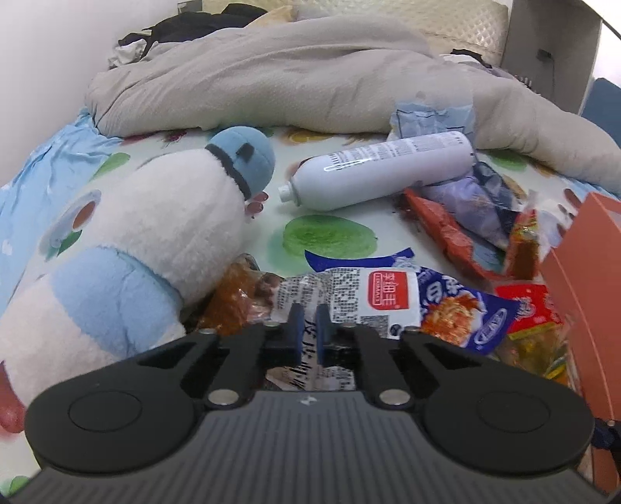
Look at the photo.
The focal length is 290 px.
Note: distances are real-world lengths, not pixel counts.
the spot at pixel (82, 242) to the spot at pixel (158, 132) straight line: 39.7 cm
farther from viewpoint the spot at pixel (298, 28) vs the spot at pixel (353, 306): The spot at pixel (298, 28)
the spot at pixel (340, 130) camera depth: 43.2 cm
